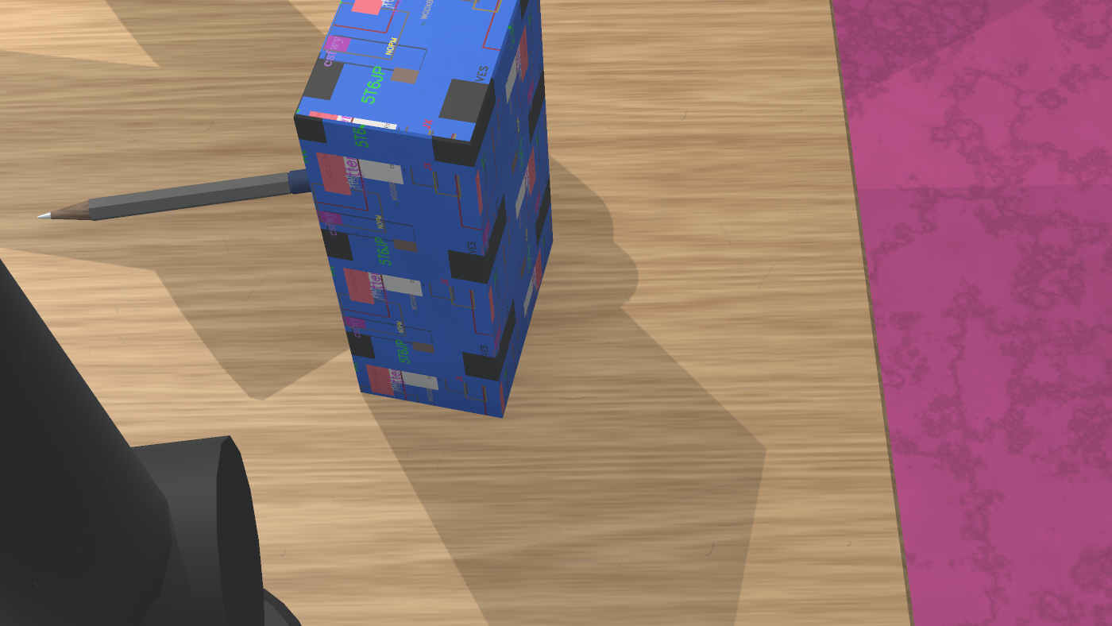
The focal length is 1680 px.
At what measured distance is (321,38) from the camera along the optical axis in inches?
30.63

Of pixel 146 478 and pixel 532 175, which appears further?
pixel 532 175

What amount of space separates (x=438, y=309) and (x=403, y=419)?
0.244 feet

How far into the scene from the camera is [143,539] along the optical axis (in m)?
0.43

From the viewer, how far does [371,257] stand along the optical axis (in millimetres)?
587

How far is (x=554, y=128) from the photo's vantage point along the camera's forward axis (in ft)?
2.44

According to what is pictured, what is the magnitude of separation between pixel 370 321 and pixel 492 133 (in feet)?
0.35

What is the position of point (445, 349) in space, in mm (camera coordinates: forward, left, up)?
(627, 41, -13)

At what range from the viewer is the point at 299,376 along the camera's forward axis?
0.68 meters

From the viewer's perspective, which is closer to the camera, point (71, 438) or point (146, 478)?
point (71, 438)

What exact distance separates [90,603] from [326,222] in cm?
19.2

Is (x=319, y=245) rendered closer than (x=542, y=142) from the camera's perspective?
No

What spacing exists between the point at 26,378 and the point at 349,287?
27.4 centimetres

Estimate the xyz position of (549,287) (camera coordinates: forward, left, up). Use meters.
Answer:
(0.696, 0.003, 0.011)

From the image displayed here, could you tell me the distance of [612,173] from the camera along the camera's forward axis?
728mm

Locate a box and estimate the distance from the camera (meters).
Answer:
[432, 191], 0.546 meters

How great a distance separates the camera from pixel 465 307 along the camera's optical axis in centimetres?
60.0

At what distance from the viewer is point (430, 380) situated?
64.9 cm
